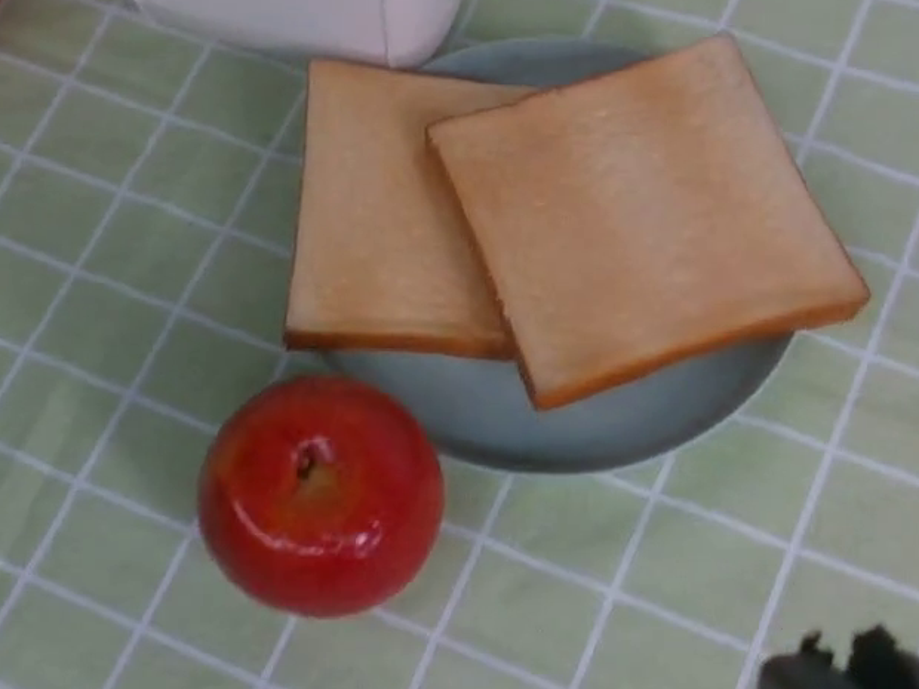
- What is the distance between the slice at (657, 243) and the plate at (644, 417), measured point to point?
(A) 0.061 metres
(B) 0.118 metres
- (A) 0.061 metres
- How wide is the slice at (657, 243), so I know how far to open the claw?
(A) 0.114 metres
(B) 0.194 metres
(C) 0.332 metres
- (A) 0.114 metres
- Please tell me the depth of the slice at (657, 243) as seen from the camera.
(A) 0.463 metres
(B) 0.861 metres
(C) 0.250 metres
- (A) 0.463 metres
